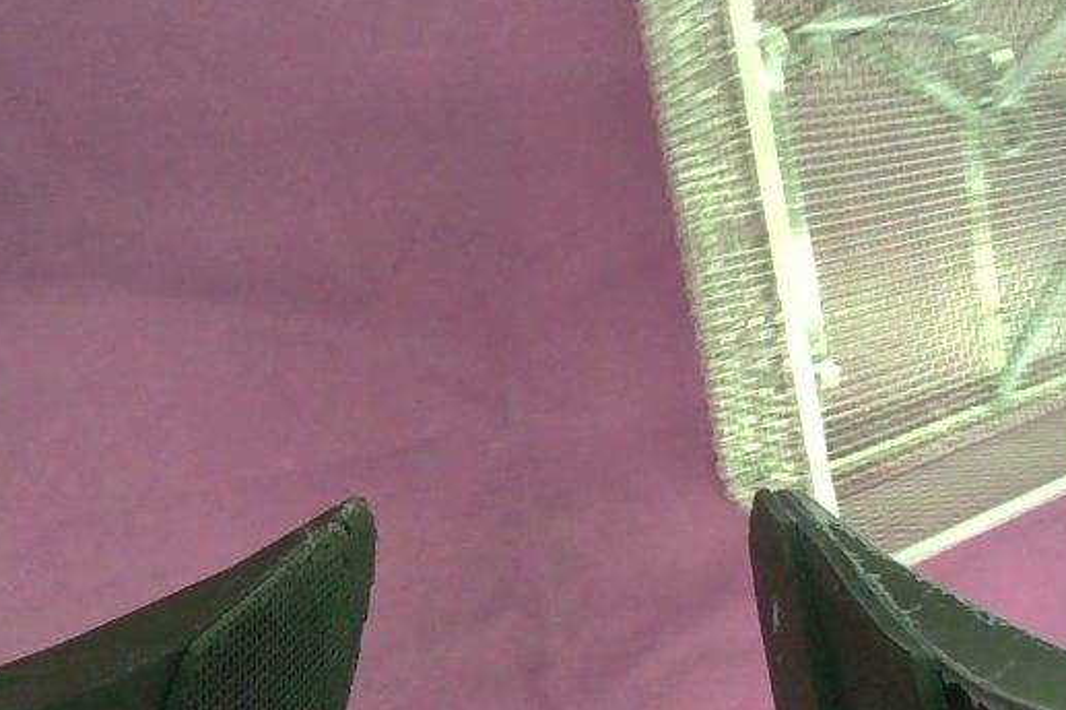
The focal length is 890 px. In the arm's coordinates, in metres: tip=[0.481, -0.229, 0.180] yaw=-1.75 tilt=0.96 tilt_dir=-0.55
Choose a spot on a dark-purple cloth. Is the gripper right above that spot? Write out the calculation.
Dark-purple cloth: pixel (207, 248)
Where the gripper would land: (368, 445)
Offset right in the picture ≈ -0.050 m
Offset up in the picture ≈ 0.060 m
Picture right, in the arm's axes = (cos(yaw), sin(yaw)) = (cos(-1.75), sin(-1.75)) = (-0.178, -0.984)
Picture up, in the arm's axes = (-sin(yaw), cos(yaw)) = (0.984, -0.178)
Move = offset right × picture right + offset up × picture up = -0.050 × (-0.178, -0.984) + 0.060 × (0.984, -0.178) = (0.068, 0.039) m
Goal = tip + move = (0.481, -0.229) + (0.068, 0.039) = (0.549, -0.190) m
Distance to move = √(0.068² + 0.039²) = 0.078 m
Lined up (within 0.02 m)? 0.078 ≥ 0.02, so no
